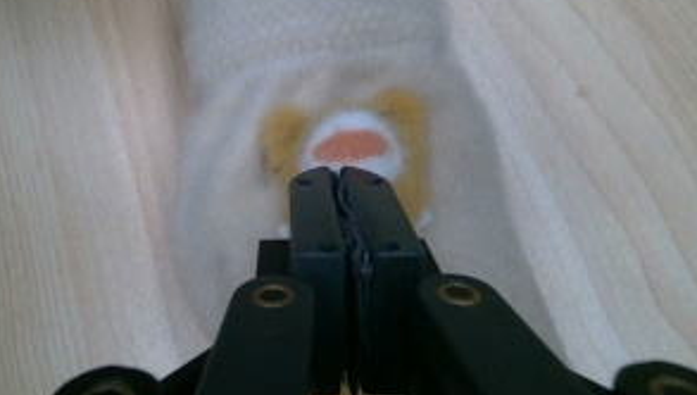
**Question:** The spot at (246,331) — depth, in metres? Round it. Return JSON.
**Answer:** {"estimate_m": 0.06}

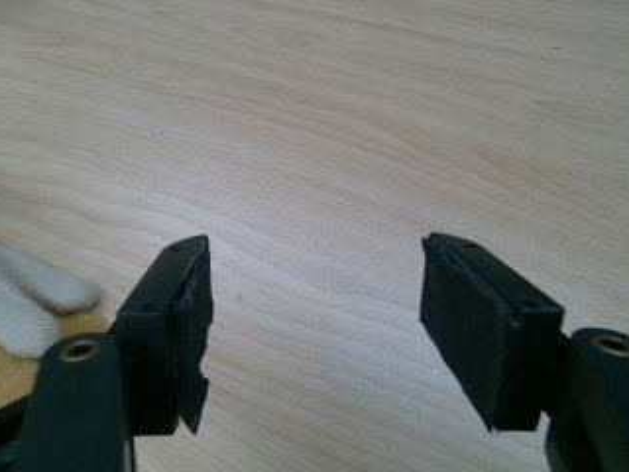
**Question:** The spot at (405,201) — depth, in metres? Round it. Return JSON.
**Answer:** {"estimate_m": 0.23}

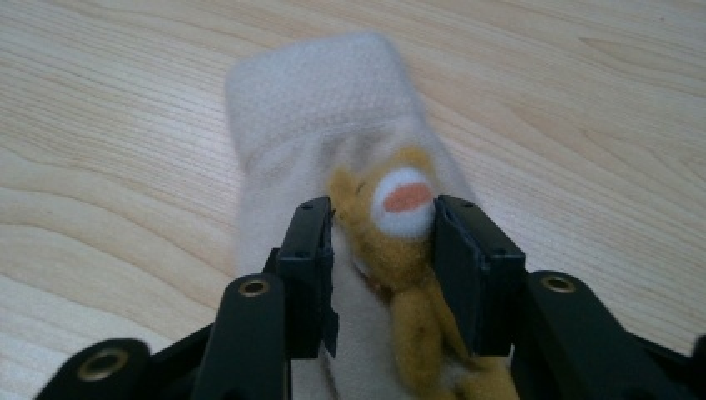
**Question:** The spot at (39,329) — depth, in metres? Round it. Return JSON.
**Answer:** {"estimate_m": 0.12}

